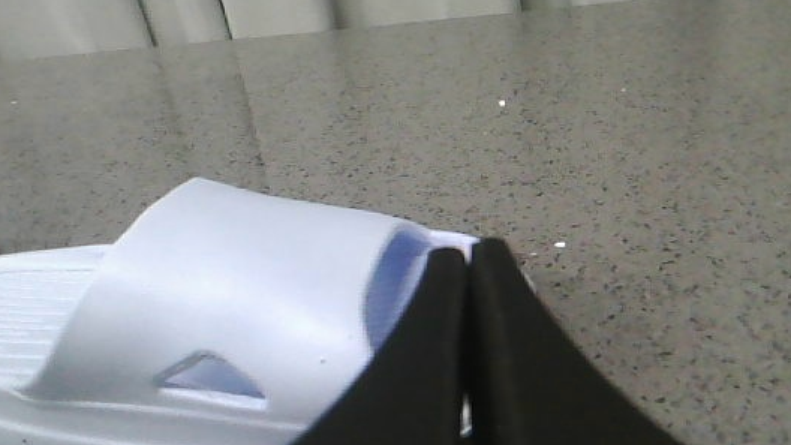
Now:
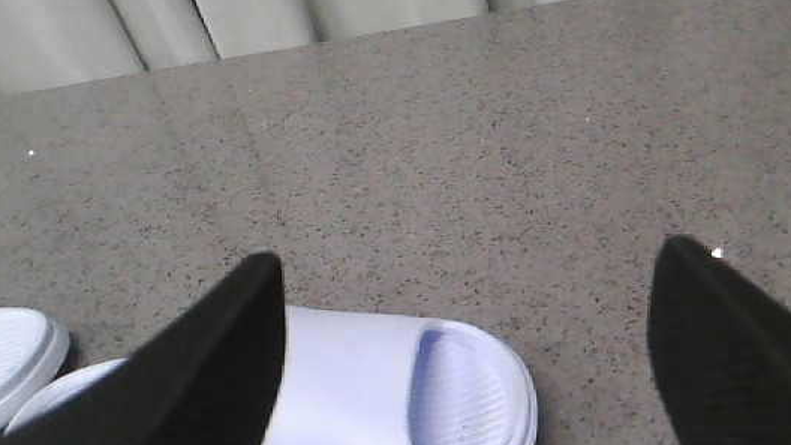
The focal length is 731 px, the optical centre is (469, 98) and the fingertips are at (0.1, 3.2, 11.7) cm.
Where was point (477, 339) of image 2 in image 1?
[466, 244]
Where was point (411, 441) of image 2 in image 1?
[363, 324]
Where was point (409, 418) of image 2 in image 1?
[367, 304]
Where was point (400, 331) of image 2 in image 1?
[371, 222]
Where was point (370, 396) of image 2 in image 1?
[324, 277]
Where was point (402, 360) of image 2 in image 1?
[367, 245]
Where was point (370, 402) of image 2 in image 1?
[323, 282]
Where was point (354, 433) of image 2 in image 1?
[290, 309]
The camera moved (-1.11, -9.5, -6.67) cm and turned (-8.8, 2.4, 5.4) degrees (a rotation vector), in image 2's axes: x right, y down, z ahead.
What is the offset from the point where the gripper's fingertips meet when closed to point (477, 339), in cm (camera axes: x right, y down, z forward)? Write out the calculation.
In image 1: (466, 244)
Lens distortion: small
With the camera's turn undone = (466, 244) rotated by (8.8, -2.4, -5.4) degrees = (444, 131)
Shift in y = 131 − 339 = -208 px
Pixels from centre = 131 − 98 = 33 px
Depth = (focal length × move down − pixels from centre × move ahead) ÷ shift = (731 × (-9.5) − 33 × (-6.67)) ÷ (-208) = (-6944.5 − (-220.11)) ÷ (-208) = -6724.39 ÷ (-208) = 32.3 cm
Right of the camera = (x − centre x) × depth ÷ focal length = (477 − 469) × 32.3 ÷ 731 = 0.4 cm
Down from the camera = (y − centre y) × depth ÷ focal length = (339 − 98) × 32.3 ÷ 731 = 10.6 cm
Offset = (right, down, depth) − fingertips = (0.4, 10.6, 32.3) − (0.1, 3.2, 11.7) = (0.3, 7.4, 20.6) cm
Between the fingers? no
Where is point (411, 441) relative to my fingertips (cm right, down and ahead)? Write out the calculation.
In image 1: (363, 324)
Lens distortion: small
With the camera's turn undone = (363, 324) rotated by (8.8, -2.4, -5.4) degrees = (352, 217)
Shift in y = 217 − 441 = -224 px
Pixels from centre = 217 − 98 = 119 px
Depth = (focal length × move down − pixels from centre × move ahead) ÷ shift = (731 × (-9.5) − 119 × (-6.67)) ÷ (-224) = (-6944.5 − (-793.73)) ÷ (-224) = -6150.77 ÷ (-224) = 27.5 cm
Right of the camera = (x − centre x) × depth ÷ focal length = (411 − 469) × 27.5 ÷ 731 = -2.2 cm
Down from the camera = (y − centre y) × depth ÷ focal length = (441 − 98) × 27.5 ÷ 731 = 12.9 cm
Offset = (right, down, depth) − fingertips = (-2.2, 12.9, 27.5) − (0.1, 3.2, 11.7) = (-2.3, 9.7, 15.8) cm
Between the fingers? no
